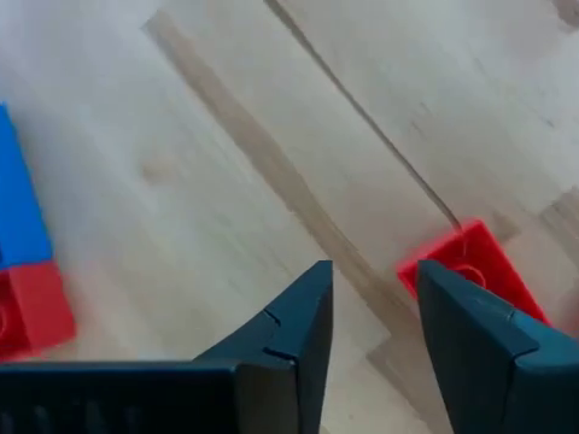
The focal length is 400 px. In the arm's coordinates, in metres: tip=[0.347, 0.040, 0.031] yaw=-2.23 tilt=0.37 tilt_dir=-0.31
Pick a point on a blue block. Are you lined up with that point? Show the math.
Blue block: pixel (5, 230)
Where the gripper would land: (390, 262)
Offset right in the image ≈ -0.134 m
Offset up in the image ≈ 0.011 m
Image right, in the arm's axes = (cos(yaw), sin(yaw)) = (cos(-2.23), sin(-2.23)) = (-0.612, -0.790)
Image up, in the arm's axes = (-sin(yaw), cos(yaw)) = (0.790, -0.612)
Move = offset right * image right + offset up * image up = -0.134 * (-0.612, -0.790) + 0.011 * (0.790, -0.612) = (0.091, 0.099) m
Target = tip + move = (0.347, 0.040) + (0.091, 0.099) = (0.438, 0.139) m
Distance to move = sqrt(0.091^2 + 0.099^2) = 0.134 m
Lined up (within 0.02 m)? 0.134 >= 0.02, so no
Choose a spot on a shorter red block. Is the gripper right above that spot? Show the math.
Shorter red block: pixel (18, 318)
Where the gripper would land: (390, 262)
Offset right in the image ≈ -0.130 m
Offset up in the image ≈ -0.020 m
Image right, in the arm's axes = (cos(yaw), sin(yaw)) = (cos(-2.23), sin(-2.23)) = (-0.612, -0.790)
Image up, in the arm's axes = (-sin(yaw), cos(yaw)) = (0.790, -0.612)
Move = offset right * image right + offset up * image up = -0.130 * (-0.612, -0.790) + (-0.020) * (0.790, -0.612) = (0.064, 0.115) m
Target = tip + move = (0.347, 0.040) + (0.064, 0.115) = (0.411, 0.155) m
Distance to move = sqrt(0.064^2 + 0.115^2) = 0.132 m
Lined up (within 0.02 m)? 0.132 >= 0.02, so no
